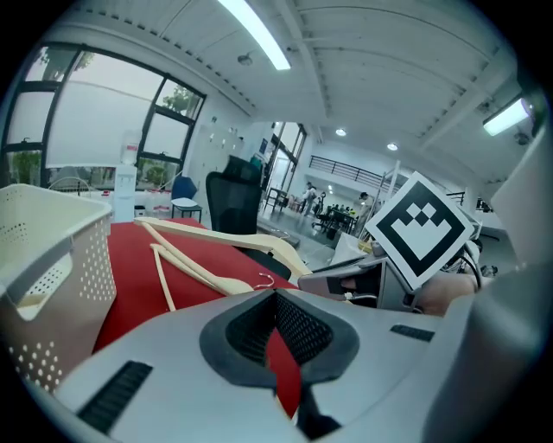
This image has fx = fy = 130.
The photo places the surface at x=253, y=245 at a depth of 0.2 metres.
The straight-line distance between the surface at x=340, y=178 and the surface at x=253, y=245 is 5.0 metres.
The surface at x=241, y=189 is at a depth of 1.0 metres.
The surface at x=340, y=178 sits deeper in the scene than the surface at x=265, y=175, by 0.6 metres.
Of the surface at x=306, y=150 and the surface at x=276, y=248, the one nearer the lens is the surface at x=276, y=248.
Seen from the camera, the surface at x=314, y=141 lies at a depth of 4.5 metres.
